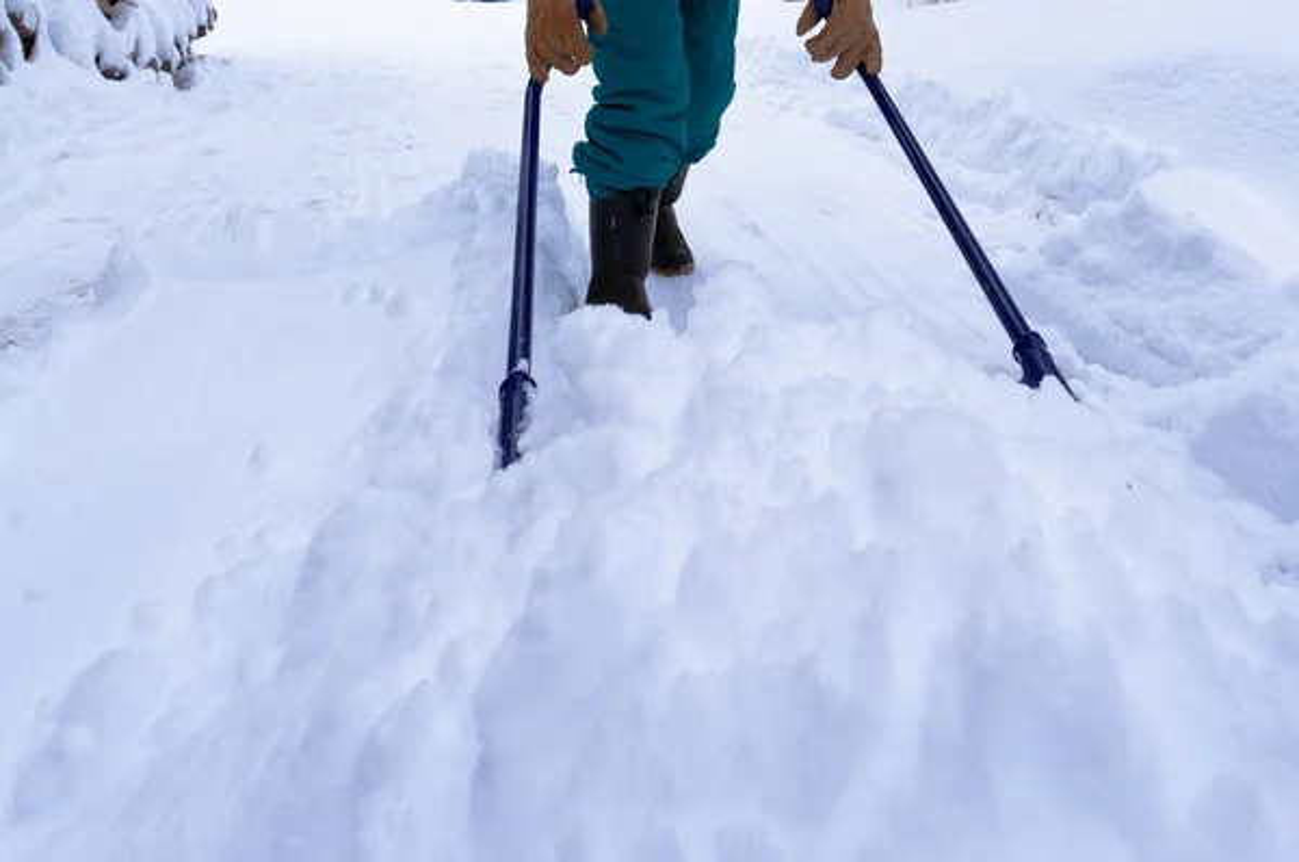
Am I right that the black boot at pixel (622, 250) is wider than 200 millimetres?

No

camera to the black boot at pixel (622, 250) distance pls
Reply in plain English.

The camera is separated from the black boot at pixel (622, 250) by 212.8 centimetres.

